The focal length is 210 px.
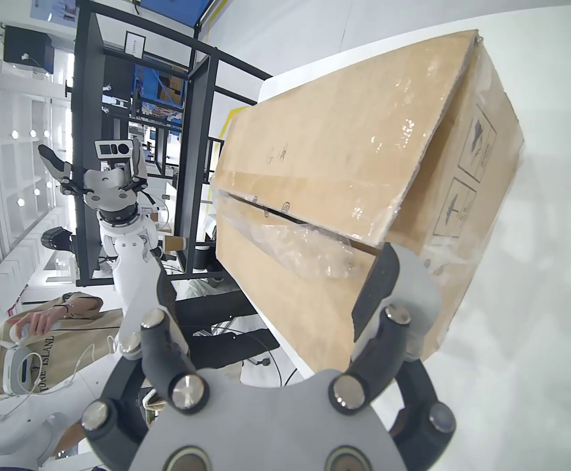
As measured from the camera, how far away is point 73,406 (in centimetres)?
39.1

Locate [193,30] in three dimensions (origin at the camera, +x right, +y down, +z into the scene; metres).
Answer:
(-1.372, -3.480, 3.313)

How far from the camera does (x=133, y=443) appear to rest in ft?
0.189

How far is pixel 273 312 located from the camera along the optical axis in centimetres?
23.8

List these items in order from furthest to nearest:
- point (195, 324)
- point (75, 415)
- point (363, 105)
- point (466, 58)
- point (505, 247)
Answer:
point (195, 324)
point (75, 415)
point (505, 247)
point (363, 105)
point (466, 58)

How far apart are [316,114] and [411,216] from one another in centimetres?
11.1

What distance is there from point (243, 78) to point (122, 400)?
8.499ft

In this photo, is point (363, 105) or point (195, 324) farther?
point (195, 324)

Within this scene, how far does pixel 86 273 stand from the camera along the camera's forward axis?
2.291ft

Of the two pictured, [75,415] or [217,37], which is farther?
[217,37]

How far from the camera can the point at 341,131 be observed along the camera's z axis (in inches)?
5.66

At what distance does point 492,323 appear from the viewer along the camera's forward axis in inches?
8.00

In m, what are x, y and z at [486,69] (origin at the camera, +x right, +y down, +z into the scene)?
(0.119, -0.097, 0.106)

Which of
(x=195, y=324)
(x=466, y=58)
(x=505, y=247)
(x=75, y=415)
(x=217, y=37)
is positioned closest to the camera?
(x=466, y=58)

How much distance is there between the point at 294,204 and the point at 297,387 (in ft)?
0.448

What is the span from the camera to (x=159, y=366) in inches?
2.51

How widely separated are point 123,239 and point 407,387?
481mm

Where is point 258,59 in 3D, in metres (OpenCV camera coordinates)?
(-0.154, -1.545, 1.761)

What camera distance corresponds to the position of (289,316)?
214 millimetres

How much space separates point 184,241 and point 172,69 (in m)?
0.723

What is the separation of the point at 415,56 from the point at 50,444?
2.415ft

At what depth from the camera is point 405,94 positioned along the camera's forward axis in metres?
0.113

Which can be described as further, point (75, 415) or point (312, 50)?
point (312, 50)
